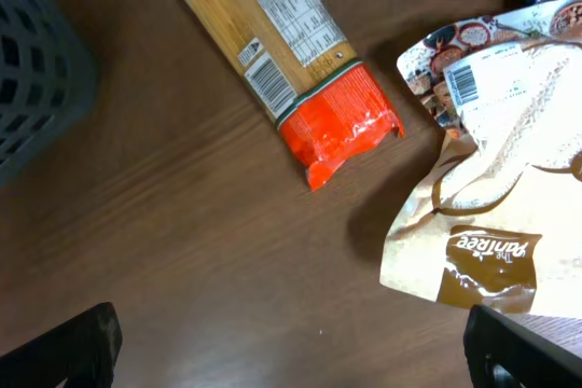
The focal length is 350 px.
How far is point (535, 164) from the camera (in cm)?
25.0
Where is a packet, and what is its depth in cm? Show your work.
Position in the image: (282, 43)
Edges: (254, 94), (343, 35)
Span in the image = √((343 − 254)² + (94 − 35)²) = 107 px
Actual span ≈ 8.1 cm
Depth = focal length × actual span ÷ span in the image = 350 × 8.1 ÷ 107 = 26.5 cm
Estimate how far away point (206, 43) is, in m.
0.310
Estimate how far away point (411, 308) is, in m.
0.305
